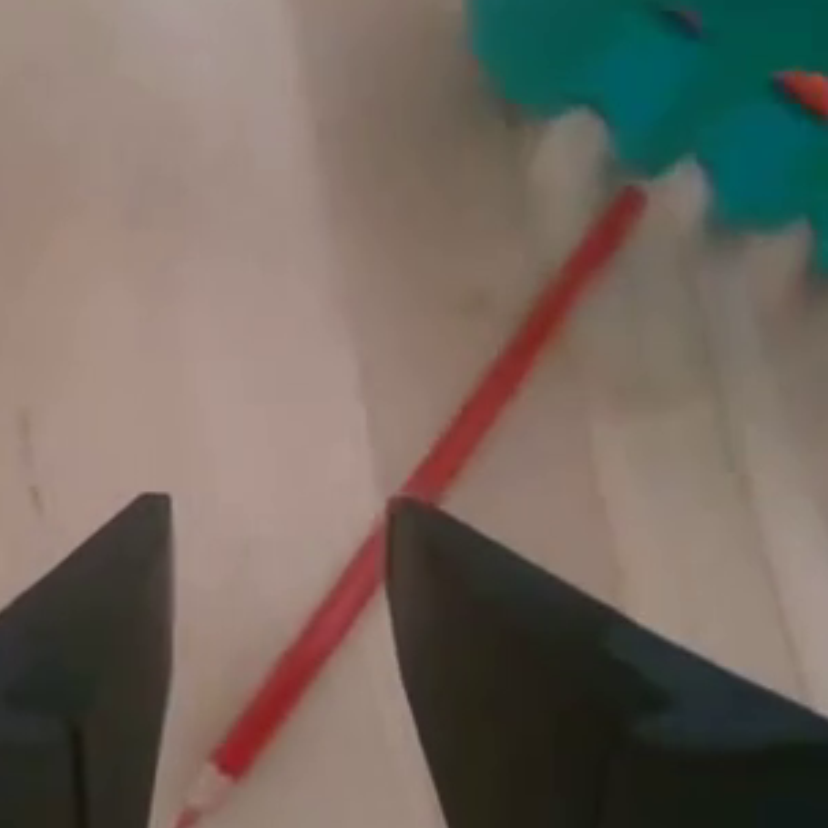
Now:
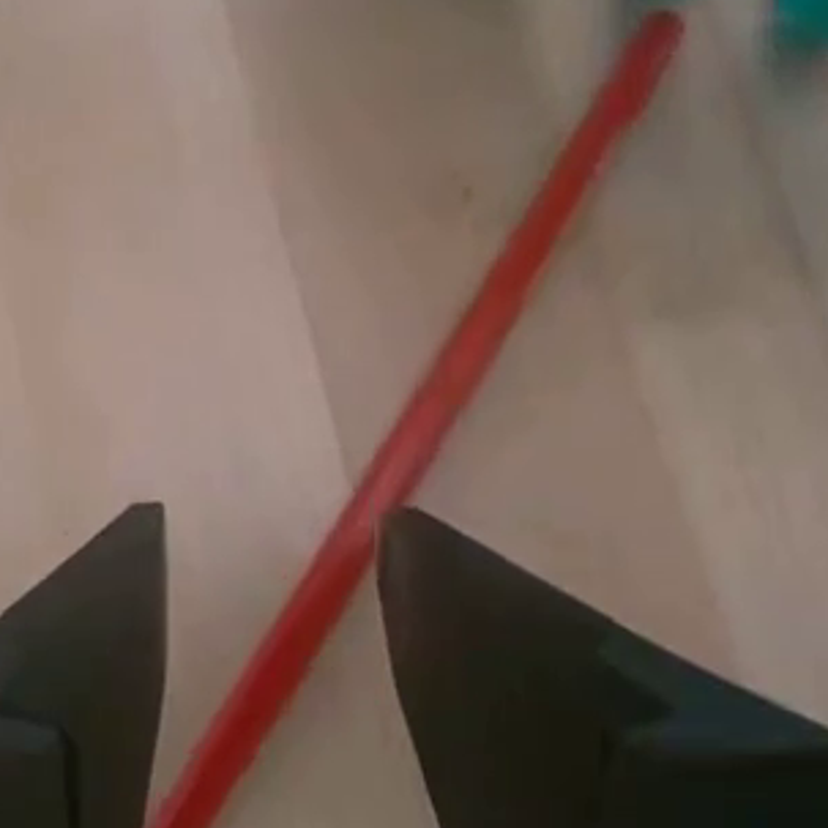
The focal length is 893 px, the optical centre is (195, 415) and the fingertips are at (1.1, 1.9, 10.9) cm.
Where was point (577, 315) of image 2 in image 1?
[556, 401]
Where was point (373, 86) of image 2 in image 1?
[419, 212]
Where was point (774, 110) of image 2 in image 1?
[705, 271]
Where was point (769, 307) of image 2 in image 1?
[691, 413]
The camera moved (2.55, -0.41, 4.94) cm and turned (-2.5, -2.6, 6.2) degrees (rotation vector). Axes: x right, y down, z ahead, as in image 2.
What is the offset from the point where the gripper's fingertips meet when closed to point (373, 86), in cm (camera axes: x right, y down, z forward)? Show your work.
In image 1: (419, 212)
Lens distortion: small
Without the rotation = (419, 212) rotated by (2.5, 2.6, -6.2) degrees = (439, 142)
Parallax in x = 439 − 373 = 66 px
Pixels from centre = 439 − 195 = 244 px
Depth = (focal length × move right − pixels from centre × move ahead) / parallax = (893 × 2.55 − 244 × 4.94) / 66 = (2277.15 − 1205.36) / 66 = 1071.79 / 66 = 16.2 cm
Right of the camera = (x − centre x) × depth / focal length = (373 − 195) × 16.2 / 893 = 3.2 cm
Down from the camera = (y − centre y) × depth / focal length = (86 − 415) × 16.2 / 893 = -6.0 cm
Offset = (right, down, depth) − fingertips = (3.2, -6.0, 16.2) − (1.1, 1.9, 10.9) = (2.1, -7.9, 5.3) cm
Between the fingers? no
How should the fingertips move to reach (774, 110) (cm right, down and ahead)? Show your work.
In image 1: (705, 271)
Lens distortion: small
Without the rotation = (705, 271) rotated by (2.5, 2.6, -6.2) degrees = (744, 168)
Parallax in y = 168 − 110 = 58 px
Pixels from centre = 168 − 415 = -247 px
Depth = (focal length × move down − pixels from centre × move ahead) / parallax = (893 × (-0.41) − (-247) × 4.94) / 58 = (-366.13 − (-1220.18)) / 58 = 854.05 / 58 = 14.7 cm
Right of the camera ≈ 9.7 cm
Down from the camera ≈ -5.1 cm
Offset = (right, down, depth) − fingertips = (9.7, -5.1, 14.7) − (1.1, 1.9, 10.9) = (8.6, -7.0, 3.8) cm
Between the fingers? no
